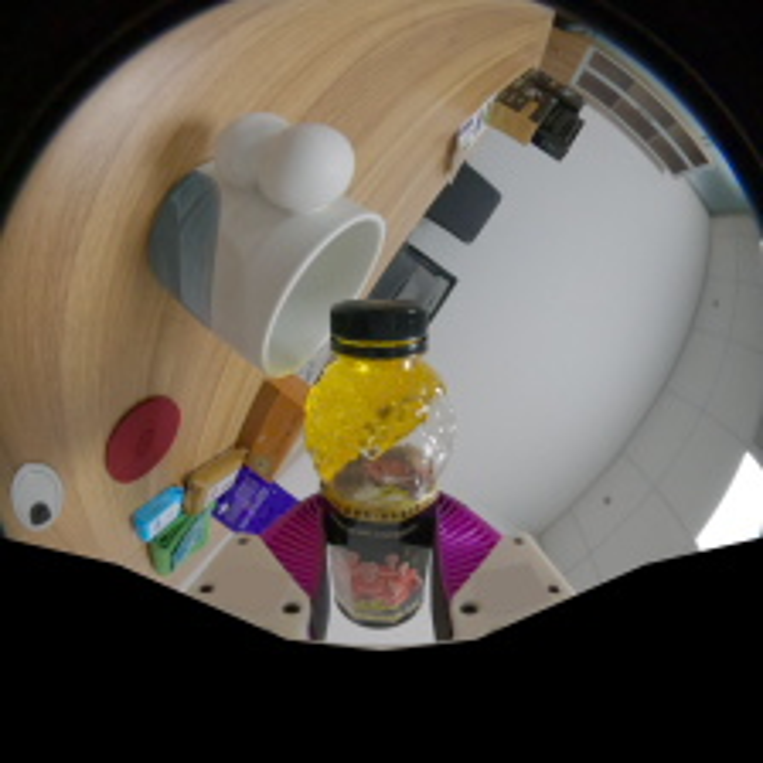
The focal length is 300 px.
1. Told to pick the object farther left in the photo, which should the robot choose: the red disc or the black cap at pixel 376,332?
the red disc
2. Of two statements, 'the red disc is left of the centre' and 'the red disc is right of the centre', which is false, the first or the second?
the second
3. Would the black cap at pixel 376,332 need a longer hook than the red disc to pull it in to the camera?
no
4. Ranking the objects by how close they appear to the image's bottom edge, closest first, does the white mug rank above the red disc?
no
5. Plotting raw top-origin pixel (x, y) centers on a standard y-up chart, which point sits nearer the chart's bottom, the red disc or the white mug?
the white mug
